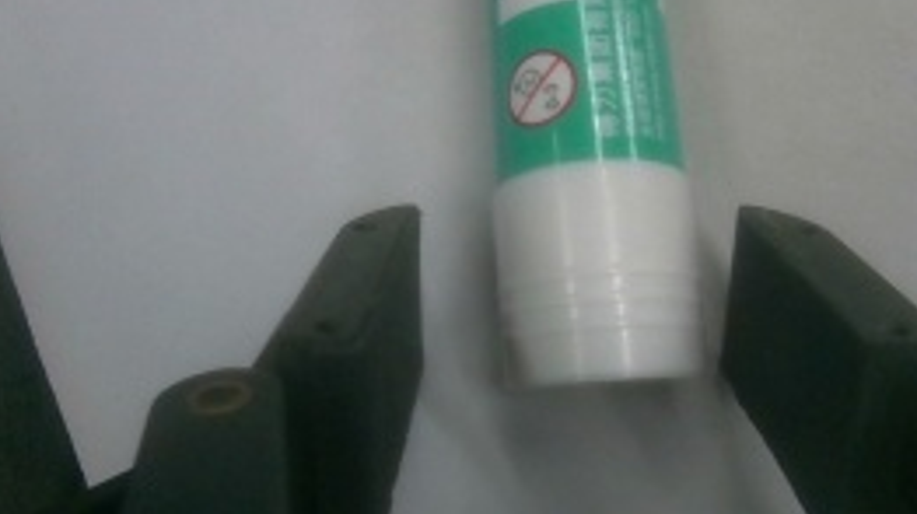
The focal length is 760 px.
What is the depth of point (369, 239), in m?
0.086
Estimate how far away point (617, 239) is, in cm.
9.1
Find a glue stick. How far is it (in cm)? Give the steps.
Location: (593, 208)
Opposite edges: (496, 89), (671, 79)
Apparent size = √((671 − 496)² + (89 − 79)²) = 175 px
Real size ≈ 2.3 cm
Depth = focal length × real size / apparent size = 760 × 2.3 / 175 = 10.0 cm
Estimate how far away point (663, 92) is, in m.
0.099
